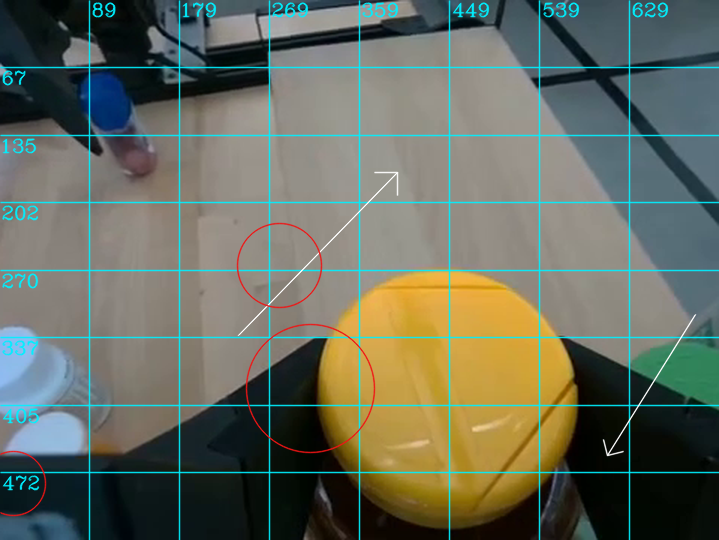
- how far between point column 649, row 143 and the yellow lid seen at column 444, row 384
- 2055 millimetres
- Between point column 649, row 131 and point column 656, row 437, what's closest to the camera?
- point column 656, row 437
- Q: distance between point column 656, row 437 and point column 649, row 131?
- 2117 millimetres
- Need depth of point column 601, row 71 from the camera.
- 2039 millimetres
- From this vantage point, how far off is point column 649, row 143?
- 1757 millimetres
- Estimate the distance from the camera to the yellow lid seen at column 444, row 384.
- 82 millimetres
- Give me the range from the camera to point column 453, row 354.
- 86 millimetres
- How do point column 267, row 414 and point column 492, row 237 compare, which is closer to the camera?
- point column 267, row 414
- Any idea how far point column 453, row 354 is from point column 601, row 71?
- 2381 millimetres
